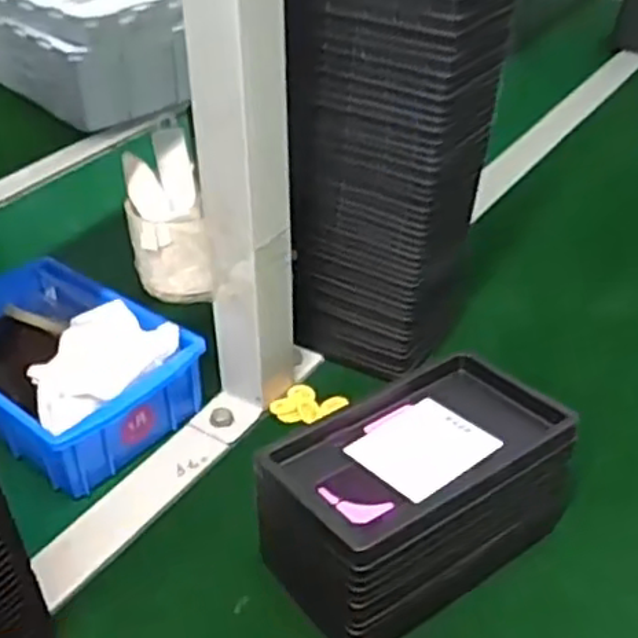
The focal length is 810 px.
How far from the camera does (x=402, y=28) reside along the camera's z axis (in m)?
0.494

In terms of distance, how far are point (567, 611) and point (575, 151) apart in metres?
0.624

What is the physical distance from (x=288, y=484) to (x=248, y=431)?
166mm

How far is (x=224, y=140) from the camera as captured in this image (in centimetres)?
48.6

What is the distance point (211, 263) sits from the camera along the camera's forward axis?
539 mm

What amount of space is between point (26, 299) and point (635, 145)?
720mm

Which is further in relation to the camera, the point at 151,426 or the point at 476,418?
the point at 151,426

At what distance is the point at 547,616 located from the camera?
463 mm

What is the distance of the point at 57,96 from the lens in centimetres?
105.3

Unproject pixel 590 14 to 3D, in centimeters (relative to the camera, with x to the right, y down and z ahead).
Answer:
(51.2, -57.4, 164.2)

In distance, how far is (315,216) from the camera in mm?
595

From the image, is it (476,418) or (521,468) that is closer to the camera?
(521,468)

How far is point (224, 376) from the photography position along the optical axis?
0.600 meters

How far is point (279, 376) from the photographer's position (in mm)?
607

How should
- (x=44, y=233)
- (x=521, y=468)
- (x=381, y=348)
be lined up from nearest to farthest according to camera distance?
(x=521, y=468)
(x=381, y=348)
(x=44, y=233)

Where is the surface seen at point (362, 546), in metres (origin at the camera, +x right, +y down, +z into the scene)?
(0.021, 0.108, 0.377)

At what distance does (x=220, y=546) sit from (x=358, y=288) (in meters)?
0.214

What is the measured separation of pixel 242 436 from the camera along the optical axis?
57.4 cm

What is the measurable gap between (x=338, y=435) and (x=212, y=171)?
0.602 ft

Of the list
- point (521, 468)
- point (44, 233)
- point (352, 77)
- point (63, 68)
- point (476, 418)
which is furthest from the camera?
point (63, 68)

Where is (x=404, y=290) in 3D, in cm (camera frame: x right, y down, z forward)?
(5.9, -1.9, 57.4)

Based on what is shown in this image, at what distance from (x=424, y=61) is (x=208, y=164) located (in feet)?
0.465

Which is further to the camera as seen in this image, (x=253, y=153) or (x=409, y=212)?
(x=409, y=212)
